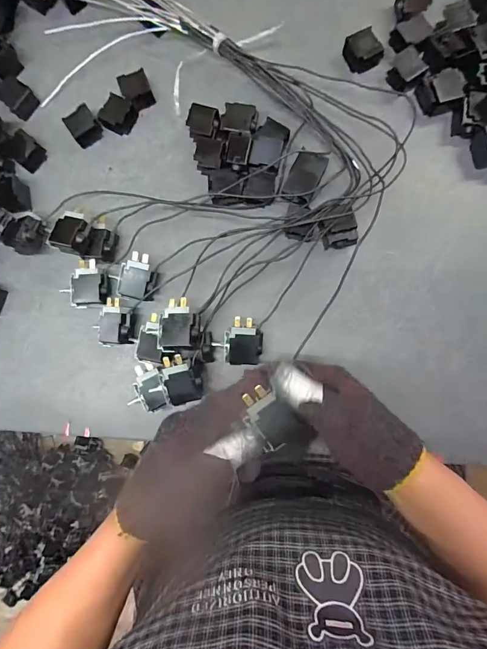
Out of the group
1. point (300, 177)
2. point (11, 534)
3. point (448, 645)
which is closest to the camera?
point (448, 645)

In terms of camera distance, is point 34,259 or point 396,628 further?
point 34,259

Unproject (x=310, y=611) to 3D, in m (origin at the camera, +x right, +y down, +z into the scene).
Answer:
(0.046, 0.195, 0.251)

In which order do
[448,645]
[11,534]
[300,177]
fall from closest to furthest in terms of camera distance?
[448,645], [300,177], [11,534]

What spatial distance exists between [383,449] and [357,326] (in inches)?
7.84

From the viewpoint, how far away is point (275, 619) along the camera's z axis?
9.41 inches

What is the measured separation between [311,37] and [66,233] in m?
0.410

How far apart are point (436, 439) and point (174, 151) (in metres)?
0.501

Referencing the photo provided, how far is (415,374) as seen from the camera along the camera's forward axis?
46.3 cm

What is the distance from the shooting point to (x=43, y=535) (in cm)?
102.0

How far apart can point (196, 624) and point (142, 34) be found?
648 millimetres

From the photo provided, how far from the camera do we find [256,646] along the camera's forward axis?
219 millimetres

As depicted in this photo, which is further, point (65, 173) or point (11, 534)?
point (11, 534)

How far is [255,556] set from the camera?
28.3 centimetres

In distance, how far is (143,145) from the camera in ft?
1.642

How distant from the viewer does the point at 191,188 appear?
49.1 cm

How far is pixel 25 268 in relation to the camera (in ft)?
1.592

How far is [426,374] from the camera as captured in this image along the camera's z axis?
1.518ft

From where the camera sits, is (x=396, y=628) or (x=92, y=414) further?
(x=92, y=414)

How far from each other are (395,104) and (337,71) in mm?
88

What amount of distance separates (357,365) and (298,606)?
0.903ft

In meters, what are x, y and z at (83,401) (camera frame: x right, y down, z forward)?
(-0.206, 0.099, 0.476)

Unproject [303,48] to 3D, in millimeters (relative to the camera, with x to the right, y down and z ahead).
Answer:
(78, -363, 492)
